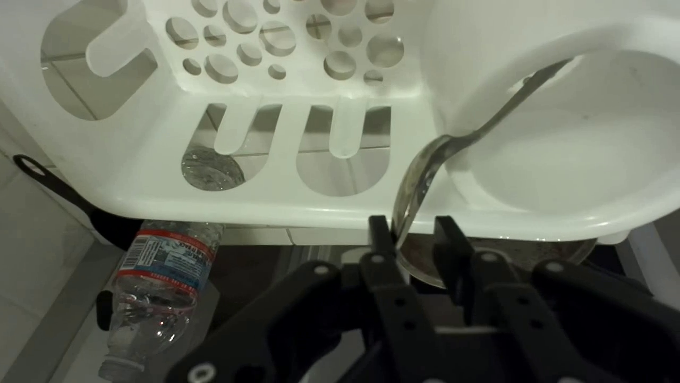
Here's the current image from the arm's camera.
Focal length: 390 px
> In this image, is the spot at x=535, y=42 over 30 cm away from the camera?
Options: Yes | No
No
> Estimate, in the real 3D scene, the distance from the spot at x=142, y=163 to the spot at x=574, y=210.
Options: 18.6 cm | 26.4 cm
26.4 cm
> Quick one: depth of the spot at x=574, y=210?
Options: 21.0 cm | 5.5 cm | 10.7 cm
21.0 cm
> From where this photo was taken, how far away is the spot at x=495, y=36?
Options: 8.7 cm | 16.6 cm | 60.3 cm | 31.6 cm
16.6 cm
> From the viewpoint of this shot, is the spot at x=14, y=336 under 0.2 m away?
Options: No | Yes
No
